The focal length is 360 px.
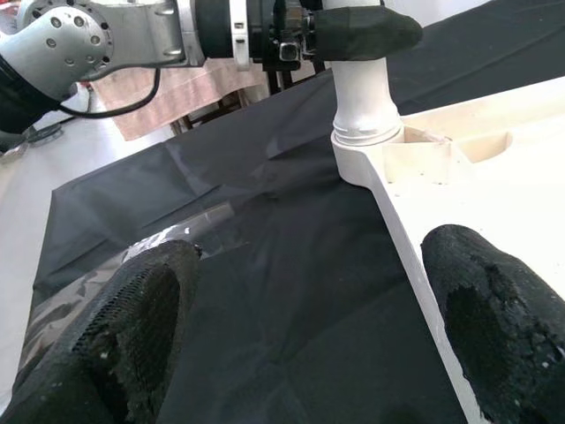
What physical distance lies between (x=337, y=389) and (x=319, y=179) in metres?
0.20

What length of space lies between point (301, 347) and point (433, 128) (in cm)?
21.4

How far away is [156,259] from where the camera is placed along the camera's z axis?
0.08 meters

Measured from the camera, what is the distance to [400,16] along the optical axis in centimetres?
24.6

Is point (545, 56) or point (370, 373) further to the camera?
point (545, 56)

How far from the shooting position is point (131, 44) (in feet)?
0.78

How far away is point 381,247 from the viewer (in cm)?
26.4

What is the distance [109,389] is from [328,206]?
0.27m

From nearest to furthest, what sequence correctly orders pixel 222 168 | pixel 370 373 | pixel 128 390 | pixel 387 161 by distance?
pixel 128 390 < pixel 370 373 < pixel 387 161 < pixel 222 168

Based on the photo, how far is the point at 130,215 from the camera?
1.300 ft

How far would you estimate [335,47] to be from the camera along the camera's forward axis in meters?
0.25

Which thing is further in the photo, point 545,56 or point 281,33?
point 545,56

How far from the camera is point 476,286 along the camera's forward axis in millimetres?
74

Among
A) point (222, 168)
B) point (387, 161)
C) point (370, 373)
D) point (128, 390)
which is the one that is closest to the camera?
point (128, 390)

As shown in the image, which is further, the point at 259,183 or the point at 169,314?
the point at 259,183

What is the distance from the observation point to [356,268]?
0.26 m

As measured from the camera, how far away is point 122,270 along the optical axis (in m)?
0.08

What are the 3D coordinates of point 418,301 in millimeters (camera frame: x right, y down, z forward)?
(86, 60, 221)

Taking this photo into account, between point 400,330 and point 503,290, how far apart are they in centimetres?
15.7

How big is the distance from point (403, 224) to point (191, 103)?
1.07 m

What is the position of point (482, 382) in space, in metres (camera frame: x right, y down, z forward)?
(0.041, 0.036, 0.071)

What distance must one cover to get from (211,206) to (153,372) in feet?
0.98

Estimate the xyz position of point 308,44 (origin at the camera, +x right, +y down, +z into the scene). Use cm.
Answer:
(1.9, -11.3, 24.6)
